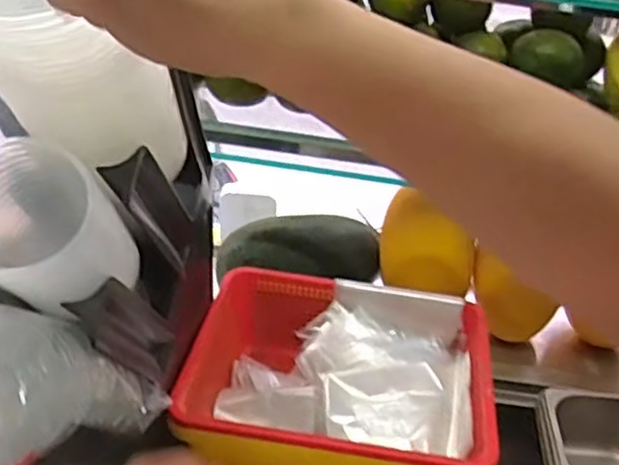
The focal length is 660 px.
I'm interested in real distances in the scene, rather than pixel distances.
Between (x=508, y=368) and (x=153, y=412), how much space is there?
53.4 centimetres

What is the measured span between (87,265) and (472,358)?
48.5cm

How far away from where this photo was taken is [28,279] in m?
0.452

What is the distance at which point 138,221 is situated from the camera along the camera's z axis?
0.544m

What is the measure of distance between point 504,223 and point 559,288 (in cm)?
3.4

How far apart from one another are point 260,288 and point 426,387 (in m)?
0.253

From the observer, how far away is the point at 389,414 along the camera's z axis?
2.511 ft

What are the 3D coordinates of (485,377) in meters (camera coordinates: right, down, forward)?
(0.199, 0.163, 0.717)

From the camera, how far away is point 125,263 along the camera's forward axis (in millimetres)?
523

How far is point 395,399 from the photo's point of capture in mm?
775

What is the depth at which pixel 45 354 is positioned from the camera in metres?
0.416

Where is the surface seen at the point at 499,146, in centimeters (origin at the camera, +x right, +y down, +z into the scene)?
(7.3, -3.3, 25.1)

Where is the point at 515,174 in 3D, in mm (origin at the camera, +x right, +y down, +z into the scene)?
(79, -22, 250)

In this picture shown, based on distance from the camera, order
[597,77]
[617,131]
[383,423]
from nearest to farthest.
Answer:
[617,131] < [383,423] < [597,77]

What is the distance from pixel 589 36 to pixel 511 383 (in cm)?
48.8

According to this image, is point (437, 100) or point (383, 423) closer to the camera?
point (437, 100)

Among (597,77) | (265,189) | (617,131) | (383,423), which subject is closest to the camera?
(617,131)

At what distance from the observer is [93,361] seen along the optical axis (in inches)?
18.48

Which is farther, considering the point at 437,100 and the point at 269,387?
the point at 269,387

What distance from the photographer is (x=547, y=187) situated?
0.793 feet

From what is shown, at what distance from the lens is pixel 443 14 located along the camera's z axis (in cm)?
79.7

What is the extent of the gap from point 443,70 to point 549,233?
0.075 metres

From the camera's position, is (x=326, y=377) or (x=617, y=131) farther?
(x=326, y=377)
